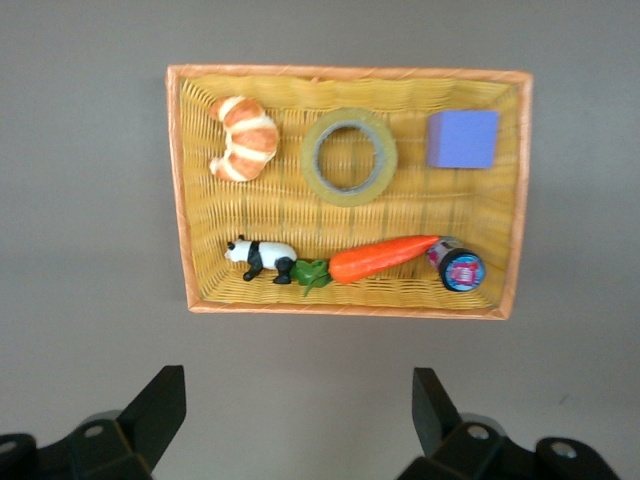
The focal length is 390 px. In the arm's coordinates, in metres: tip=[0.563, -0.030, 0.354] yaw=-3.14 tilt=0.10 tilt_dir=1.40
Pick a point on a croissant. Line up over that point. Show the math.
Croissant: at (250, 129)
Going straight down, the gripper lands at: (320, 241)
Error right in the image ≈ -0.074 m
Error up in the image ≈ 0.139 m
Image right, in the arm's axes = (cos(yaw), sin(yaw)) = (cos(-3.14), sin(-3.14)) = (-1.000, -0.002)
Image up, in the arm's axes = (-sin(yaw), cos(yaw)) = (0.002, -1.000)
Move = error right × image right + error up × image up = -0.074 × (-1.000, -0.002) + 0.139 × (0.002, -1.000) = (0.074, -0.139) m
Goal = tip + move = (0.563, -0.030) + (0.074, -0.139) = (0.637, -0.169) m
Distance to move = √(0.074² + (-0.139)²) = 0.157 m
Already lined up (within 0.02 m)? 0.157 ≥ 0.02, so no
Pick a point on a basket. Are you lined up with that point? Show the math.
Basket: at (476, 205)
Going straight down, the gripper lands at: (320, 241)
Error right in the image ≈ 0.200 m
Error up in the image ≈ 0.046 m
Image right, in the arm's axes = (cos(yaw), sin(yaw)) = (cos(-3.14), sin(-3.14)) = (-1.000, -0.002)
Image up, in the arm's axes = (-sin(yaw), cos(yaw)) = (0.002, -1.000)
Move = error right × image right + error up × image up = 0.200 × (-1.000, -0.002) + 0.046 × (0.002, -1.000) = (-0.200, -0.046) m
Goal = tip + move = (0.563, -0.030) + (-0.200, -0.046) = (0.363, -0.076) m
Distance to move = √((-0.200)² + (-0.046)²) = 0.205 m
Lined up (within 0.02 m)? 0.205 ≥ 0.02, so no
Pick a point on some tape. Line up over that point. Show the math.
Tape: at (361, 119)
Going straight down, the gripper lands at: (320, 241)
Error right in the image ≈ 0.050 m
Error up in the image ≈ 0.147 m
Image right, in the arm's axes = (cos(yaw), sin(yaw)) = (cos(-3.14), sin(-3.14)) = (-1.000, -0.002)
Image up, in the arm's axes = (-sin(yaw), cos(yaw)) = (0.002, -1.000)
Move = error right × image right + error up × image up = 0.050 × (-1.000, -0.002) + 0.147 × (0.002, -1.000) = (-0.050, -0.147) m
Goal = tip + move = (0.563, -0.030) + (-0.050, -0.147) = (0.513, -0.177) m
Distance to move = √((-0.050)² + (-0.147)²) = 0.155 m
Already lined up (within 0.02 m)? 0.155 ≥ 0.02, so no
